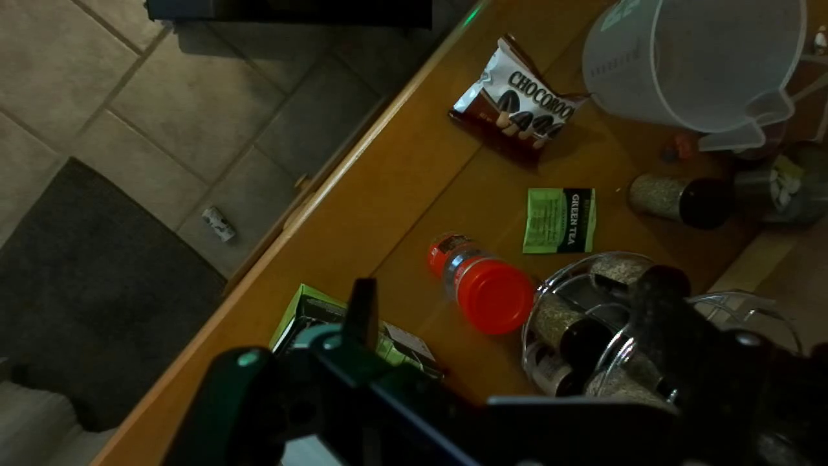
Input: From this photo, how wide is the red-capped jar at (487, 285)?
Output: 48 millimetres.
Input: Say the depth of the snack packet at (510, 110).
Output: 419 millimetres.
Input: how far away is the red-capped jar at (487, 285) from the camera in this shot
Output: 341 millimetres.
